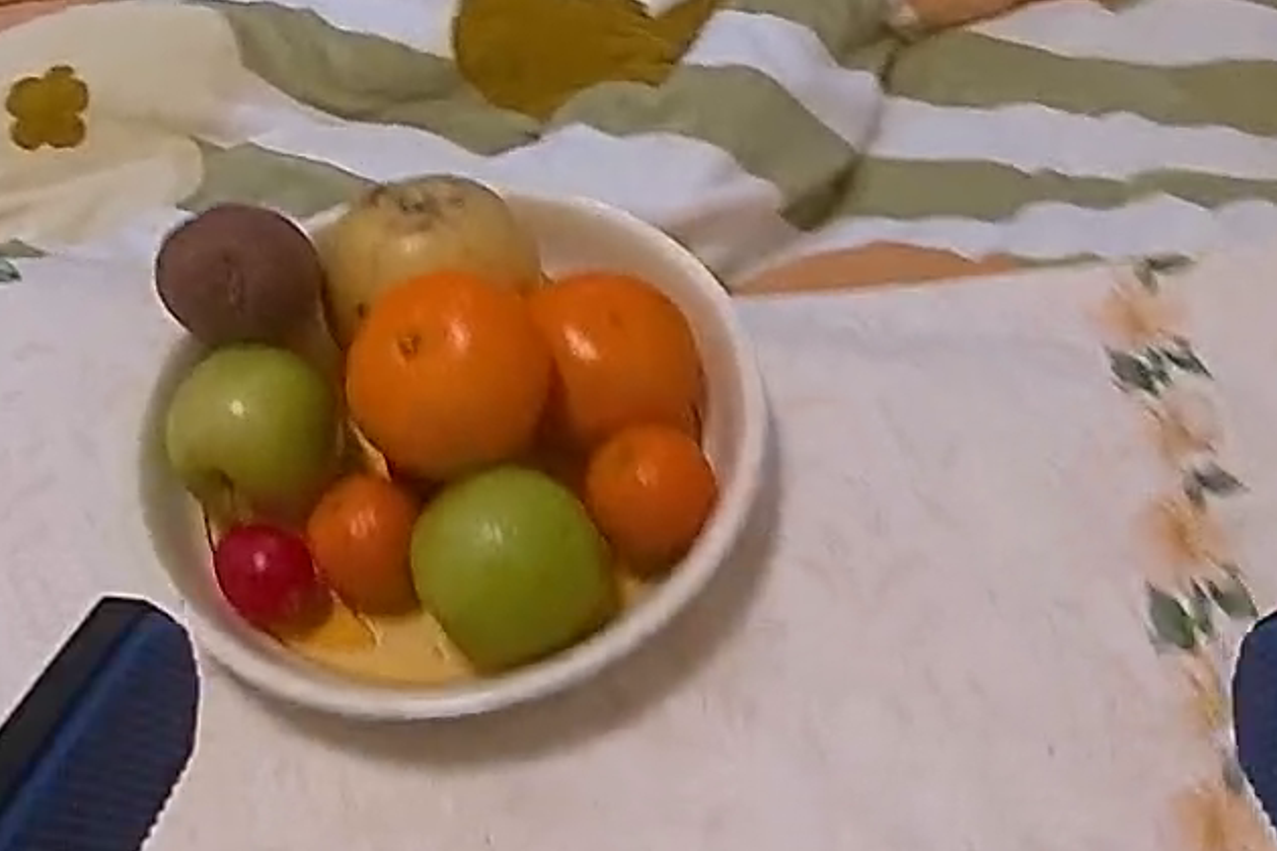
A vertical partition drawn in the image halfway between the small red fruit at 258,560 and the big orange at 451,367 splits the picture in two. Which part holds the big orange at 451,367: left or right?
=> Right.
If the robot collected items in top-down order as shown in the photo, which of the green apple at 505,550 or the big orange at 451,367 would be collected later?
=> The green apple.
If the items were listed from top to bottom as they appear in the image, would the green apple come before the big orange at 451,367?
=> No.
